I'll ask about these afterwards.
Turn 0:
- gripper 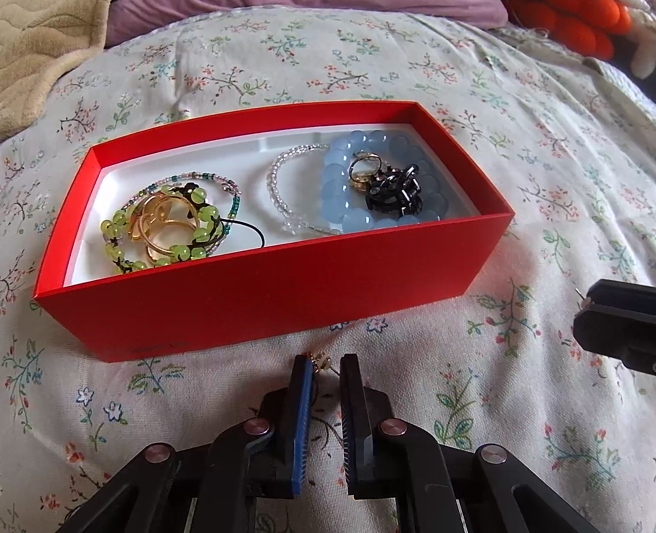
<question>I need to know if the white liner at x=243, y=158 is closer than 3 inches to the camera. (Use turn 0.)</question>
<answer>No</answer>
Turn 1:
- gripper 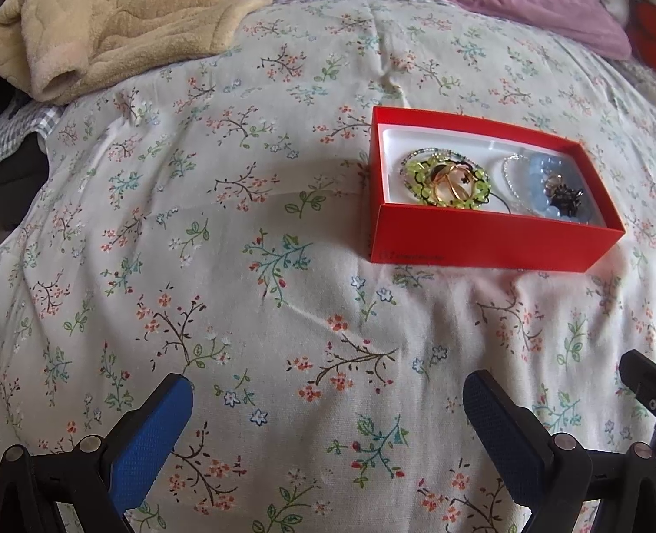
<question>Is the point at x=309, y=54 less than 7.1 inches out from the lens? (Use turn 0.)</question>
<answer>No</answer>
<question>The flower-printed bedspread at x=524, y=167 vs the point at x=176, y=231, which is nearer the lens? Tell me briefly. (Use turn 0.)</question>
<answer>It looks like the point at x=176, y=231 is nearer.</answer>
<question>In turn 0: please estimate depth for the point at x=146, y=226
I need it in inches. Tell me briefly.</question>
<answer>Looks like 4 inches.</answer>
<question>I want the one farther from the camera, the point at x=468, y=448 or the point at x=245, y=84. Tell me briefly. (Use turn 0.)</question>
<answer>The point at x=245, y=84.</answer>
